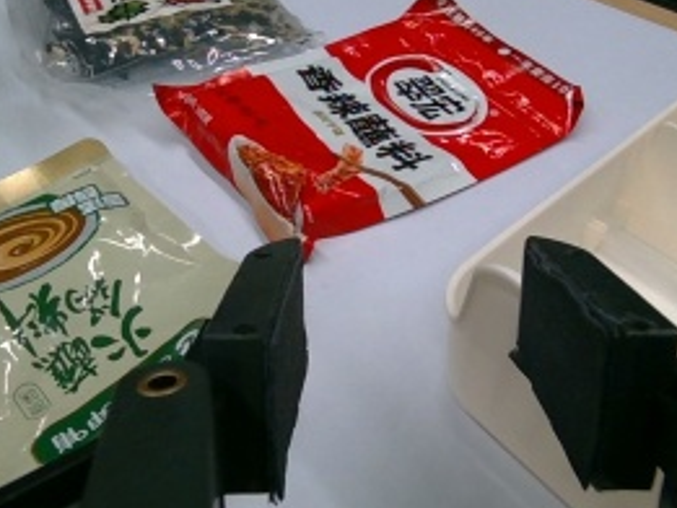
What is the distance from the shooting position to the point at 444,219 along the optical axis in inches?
11.09

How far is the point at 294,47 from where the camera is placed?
37.2cm

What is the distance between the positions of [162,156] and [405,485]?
21.9 centimetres

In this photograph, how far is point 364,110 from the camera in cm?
33.2

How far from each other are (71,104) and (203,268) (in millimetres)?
168

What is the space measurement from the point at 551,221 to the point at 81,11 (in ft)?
1.13

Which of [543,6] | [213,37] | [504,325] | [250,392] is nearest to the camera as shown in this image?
[250,392]

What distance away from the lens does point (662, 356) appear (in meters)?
0.07

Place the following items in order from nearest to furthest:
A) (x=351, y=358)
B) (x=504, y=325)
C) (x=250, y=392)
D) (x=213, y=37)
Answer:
1. (x=250, y=392)
2. (x=504, y=325)
3. (x=351, y=358)
4. (x=213, y=37)

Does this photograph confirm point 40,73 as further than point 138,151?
Yes

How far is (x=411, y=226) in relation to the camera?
279mm

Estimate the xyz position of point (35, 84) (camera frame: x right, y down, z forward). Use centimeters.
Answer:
(-19.6, -11.0, 36.9)

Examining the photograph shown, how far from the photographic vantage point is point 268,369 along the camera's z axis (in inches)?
2.82

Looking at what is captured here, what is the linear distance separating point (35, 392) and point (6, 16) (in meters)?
0.34

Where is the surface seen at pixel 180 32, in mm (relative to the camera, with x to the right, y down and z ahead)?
(-103, -145, 368)

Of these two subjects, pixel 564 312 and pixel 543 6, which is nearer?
pixel 564 312

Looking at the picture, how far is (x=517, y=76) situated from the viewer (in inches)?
13.71

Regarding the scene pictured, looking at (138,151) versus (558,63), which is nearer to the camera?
(138,151)

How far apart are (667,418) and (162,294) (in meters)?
0.22

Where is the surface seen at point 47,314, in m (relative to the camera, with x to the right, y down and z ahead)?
(-0.121, 0.025, 0.241)

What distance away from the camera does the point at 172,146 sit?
0.33 meters

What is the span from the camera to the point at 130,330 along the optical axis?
240 millimetres

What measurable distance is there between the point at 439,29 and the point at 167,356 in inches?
11.22
